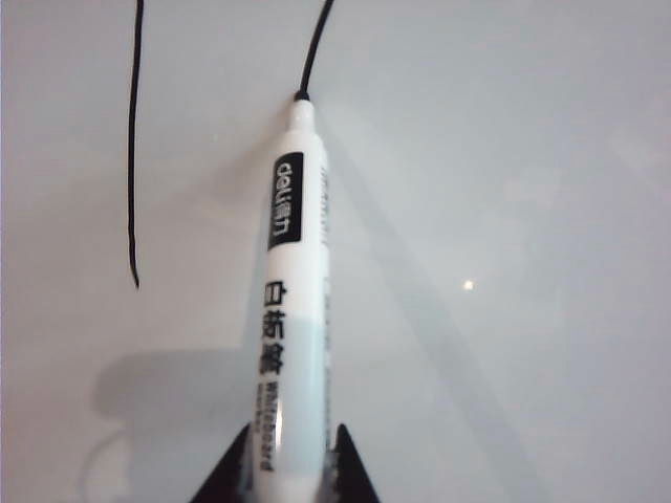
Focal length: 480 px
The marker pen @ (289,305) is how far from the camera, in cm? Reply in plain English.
Relative to the camera, the marker pen @ (289,305) sits at a depth of 10.5cm.

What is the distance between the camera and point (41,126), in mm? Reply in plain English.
The distance between the lens and point (41,126) is 171mm.

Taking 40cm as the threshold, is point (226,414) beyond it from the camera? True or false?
False

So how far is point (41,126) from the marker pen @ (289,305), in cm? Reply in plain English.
The estimated distance from the marker pen @ (289,305) to point (41,126) is 12.9cm.

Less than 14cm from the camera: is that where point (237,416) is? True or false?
False

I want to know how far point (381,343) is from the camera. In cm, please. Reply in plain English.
The depth of point (381,343) is 18.1cm.

